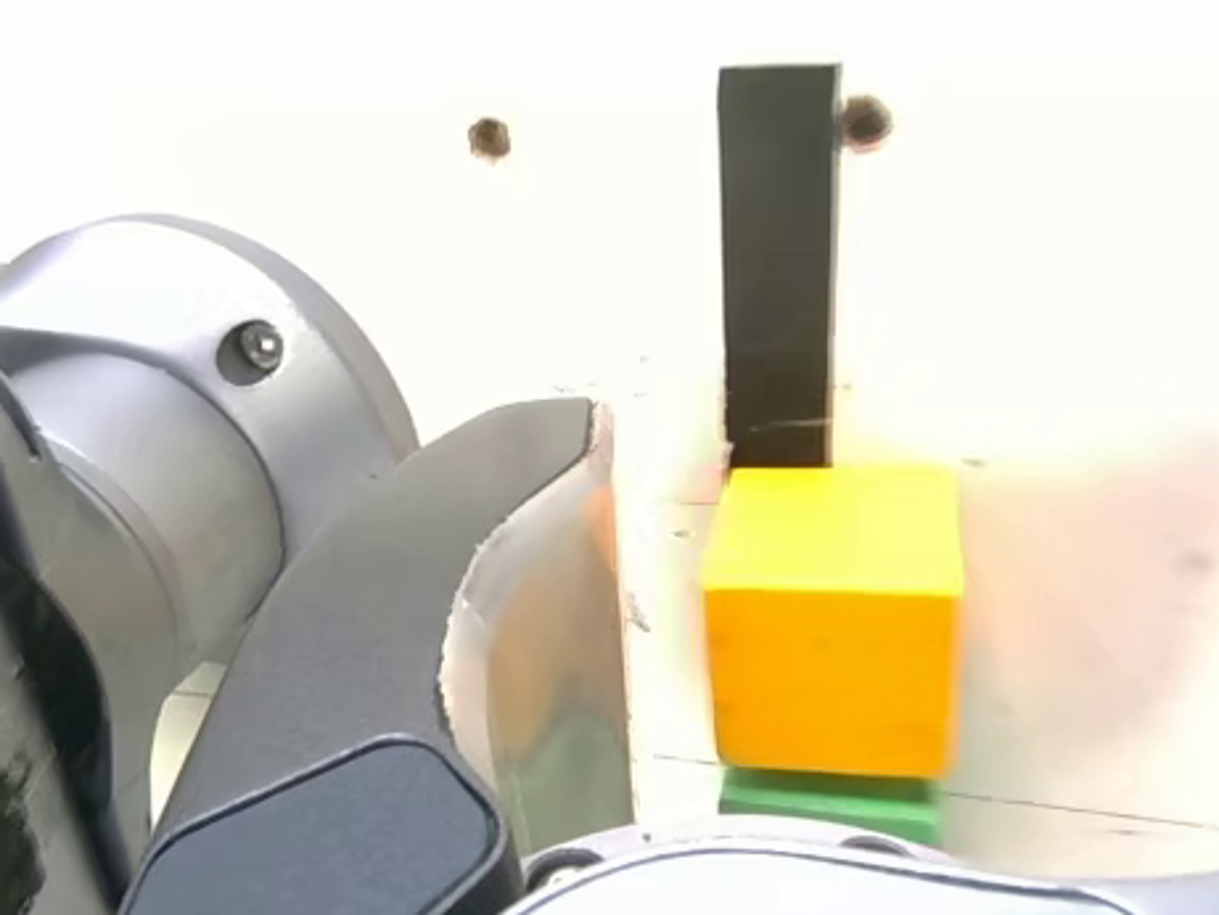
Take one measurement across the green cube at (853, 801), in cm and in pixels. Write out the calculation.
Physical size ≈ 3.8 cm
Endpoints: (726, 782), (937, 814)
Apparent size = √((937 - 726)² + (814 - 782)²) = 213 px
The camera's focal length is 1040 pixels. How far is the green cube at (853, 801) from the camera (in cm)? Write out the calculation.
Distance from the camera = focal length × physical size / apparent size = 1040 × 3.8 / 213 = 18.6 cm
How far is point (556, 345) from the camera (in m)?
0.199
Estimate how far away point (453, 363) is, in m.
0.206
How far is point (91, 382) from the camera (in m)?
0.187
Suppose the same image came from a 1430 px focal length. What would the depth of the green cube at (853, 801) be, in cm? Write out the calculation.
Distance from the camera = focal length × physical size / apparent size = 1430 × 3.8 / 213 = 25.5 cm
